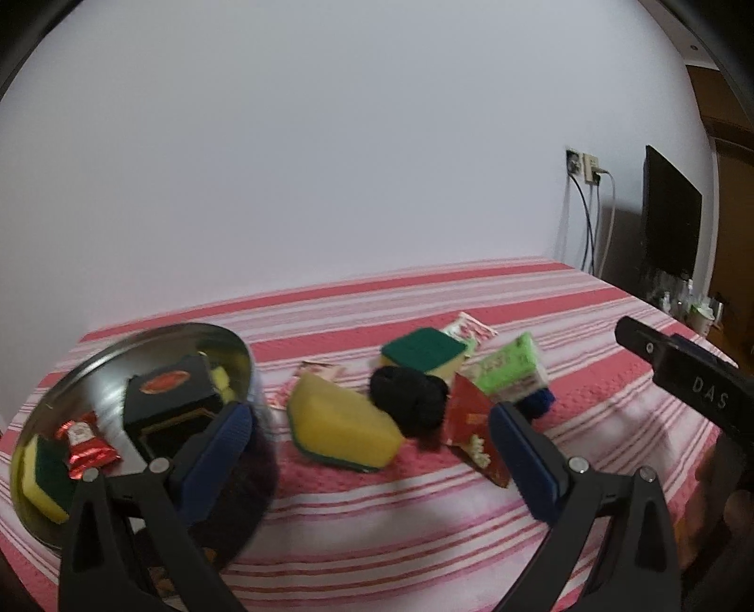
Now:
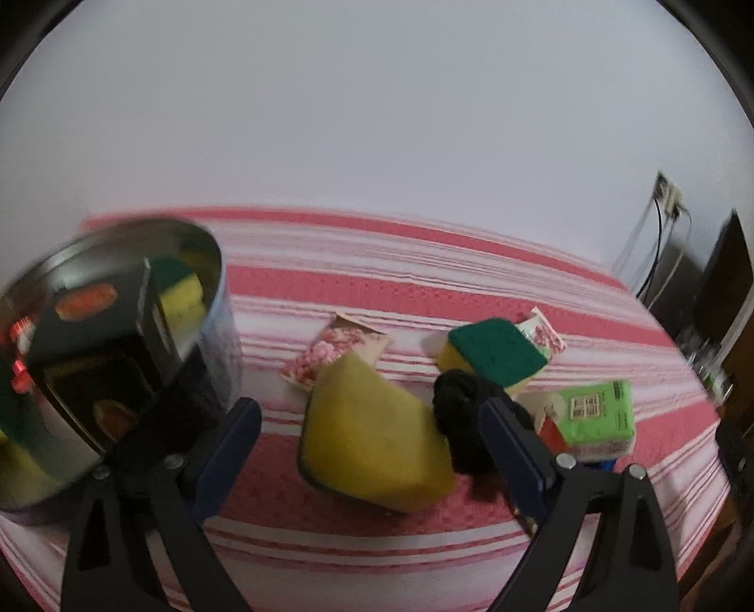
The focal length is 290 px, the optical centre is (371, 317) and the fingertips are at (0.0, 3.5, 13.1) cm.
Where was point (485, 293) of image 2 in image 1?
[420, 316]
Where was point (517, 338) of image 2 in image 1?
[439, 337]
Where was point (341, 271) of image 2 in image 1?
[304, 333]
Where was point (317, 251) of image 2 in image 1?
[284, 323]
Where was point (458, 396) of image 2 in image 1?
[383, 379]
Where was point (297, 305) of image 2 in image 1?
[274, 363]
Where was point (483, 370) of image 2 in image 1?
[407, 365]
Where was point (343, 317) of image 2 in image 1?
[308, 361]
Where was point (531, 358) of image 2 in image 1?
[452, 347]
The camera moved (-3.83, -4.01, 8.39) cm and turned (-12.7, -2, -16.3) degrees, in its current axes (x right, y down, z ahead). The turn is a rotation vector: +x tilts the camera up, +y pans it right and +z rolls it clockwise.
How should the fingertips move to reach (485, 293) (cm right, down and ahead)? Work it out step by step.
Same point in image 1: (420, 316)
Lens distortion: too large to triangulate
Estimated depth ≈ 32.2 cm
Right of the camera ≈ 13.5 cm
Down from the camera ≈ -2.9 cm
Offset = (right, down, depth) - fingertips = (13.5, -2.9, 32.2) - (0.0, 3.5, 13.1) = (13.5, -6.4, 19.1) cm
Between the fingers? no
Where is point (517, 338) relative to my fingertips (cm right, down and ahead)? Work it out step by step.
Same point in image 1: (439, 337)
Lens distortion: too large to triangulate
Estimated depth ≈ 20.9 cm
Right of the camera ≈ 11.6 cm
Down from the camera ≈ 1.7 cm
Offset = (right, down, depth) - fingertips = (11.6, 1.7, 20.9) - (0.0, 3.5, 13.1) = (11.6, -1.8, 7.8) cm
Between the fingers? no
